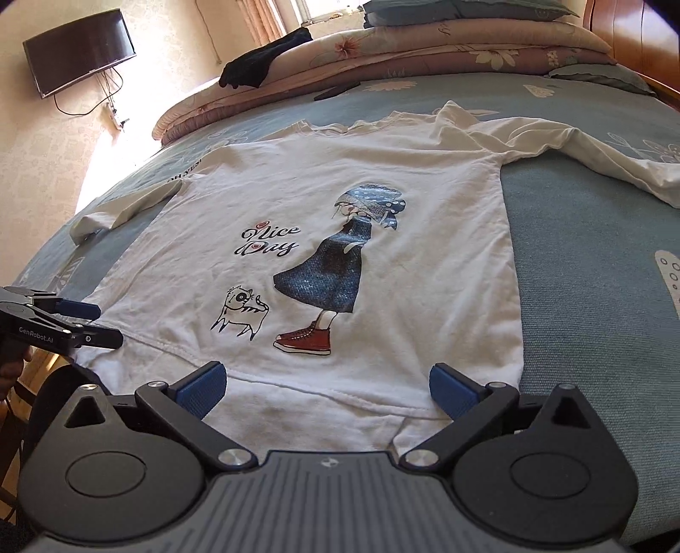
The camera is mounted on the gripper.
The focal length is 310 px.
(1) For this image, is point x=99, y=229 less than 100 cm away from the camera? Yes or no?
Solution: yes
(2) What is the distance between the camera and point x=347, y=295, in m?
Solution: 0.21 m
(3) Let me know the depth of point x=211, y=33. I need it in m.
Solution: 1.91 m
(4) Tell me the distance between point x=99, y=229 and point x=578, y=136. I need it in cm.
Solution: 82 cm
